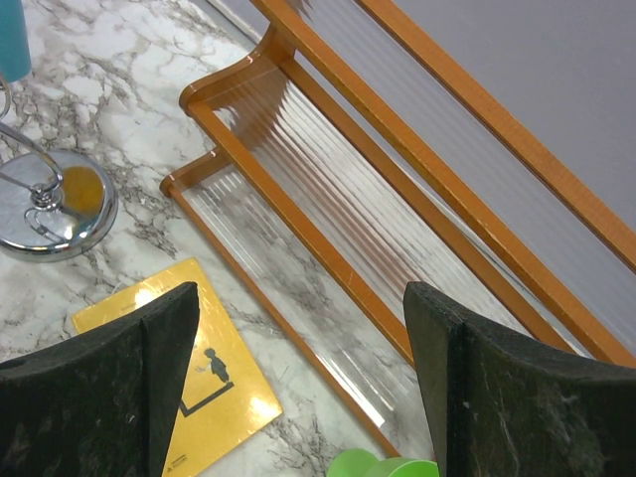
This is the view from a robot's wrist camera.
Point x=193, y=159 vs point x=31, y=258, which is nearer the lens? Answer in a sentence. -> The nearer one is point x=31, y=258.
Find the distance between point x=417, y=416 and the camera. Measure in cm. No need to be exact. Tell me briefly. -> Depth: 49 cm.
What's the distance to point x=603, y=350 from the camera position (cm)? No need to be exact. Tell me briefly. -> Somewhere near 24 cm.
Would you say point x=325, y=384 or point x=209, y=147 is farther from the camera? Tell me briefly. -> Farther: point x=209, y=147
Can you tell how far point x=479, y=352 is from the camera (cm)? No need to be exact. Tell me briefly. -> 8 cm, roughly.
